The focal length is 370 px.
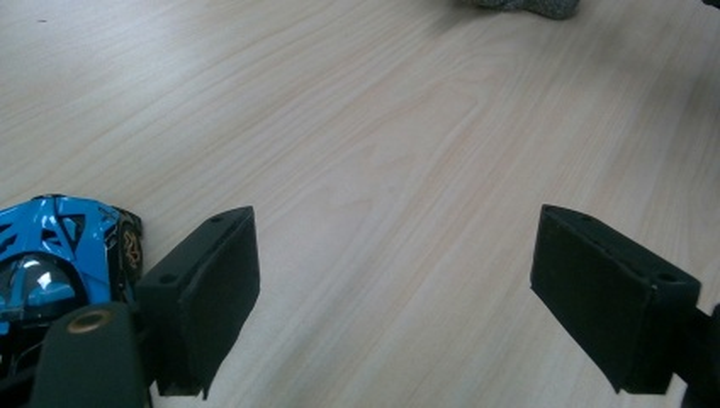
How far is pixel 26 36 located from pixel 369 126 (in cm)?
21.2

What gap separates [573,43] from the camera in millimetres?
306

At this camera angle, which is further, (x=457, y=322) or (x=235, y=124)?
(x=235, y=124)

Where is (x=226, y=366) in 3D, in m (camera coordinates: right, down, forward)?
(-0.055, 0.067, 0.151)

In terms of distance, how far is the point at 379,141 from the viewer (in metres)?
0.22

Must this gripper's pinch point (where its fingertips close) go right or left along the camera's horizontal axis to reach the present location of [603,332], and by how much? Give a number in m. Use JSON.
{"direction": "right", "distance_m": 0.038}

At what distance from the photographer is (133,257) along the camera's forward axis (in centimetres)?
15.6

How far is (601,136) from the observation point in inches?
10.04

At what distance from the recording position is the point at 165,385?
0.07m

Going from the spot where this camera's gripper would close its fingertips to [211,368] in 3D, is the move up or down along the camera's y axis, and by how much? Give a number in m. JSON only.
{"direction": "down", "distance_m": 0.024}

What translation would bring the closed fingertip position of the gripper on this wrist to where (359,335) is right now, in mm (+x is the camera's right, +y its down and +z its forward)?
(-10, 51, 52)

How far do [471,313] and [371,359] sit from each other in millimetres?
54

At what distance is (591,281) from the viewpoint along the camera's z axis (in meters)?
0.07

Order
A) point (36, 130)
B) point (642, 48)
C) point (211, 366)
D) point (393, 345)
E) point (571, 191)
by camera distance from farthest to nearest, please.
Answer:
point (642, 48)
point (571, 191)
point (36, 130)
point (393, 345)
point (211, 366)

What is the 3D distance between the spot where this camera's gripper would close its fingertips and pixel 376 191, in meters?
0.09

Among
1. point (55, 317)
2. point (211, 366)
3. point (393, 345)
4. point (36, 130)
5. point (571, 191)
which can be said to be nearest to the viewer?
point (211, 366)

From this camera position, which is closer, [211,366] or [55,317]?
[211,366]

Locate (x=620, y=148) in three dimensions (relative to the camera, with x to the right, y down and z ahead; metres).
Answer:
(0.179, -0.038, 0.252)

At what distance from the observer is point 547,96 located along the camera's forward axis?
0.27 meters

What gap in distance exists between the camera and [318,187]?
199mm

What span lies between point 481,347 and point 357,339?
0.191 ft

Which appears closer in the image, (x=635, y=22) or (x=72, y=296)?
(x=72, y=296)

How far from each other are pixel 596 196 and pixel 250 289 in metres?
0.22

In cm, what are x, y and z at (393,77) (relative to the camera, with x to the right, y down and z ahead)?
(2.2, -8.7, 25.2)

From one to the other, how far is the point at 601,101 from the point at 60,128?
35.1 cm

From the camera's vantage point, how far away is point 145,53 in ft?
0.75
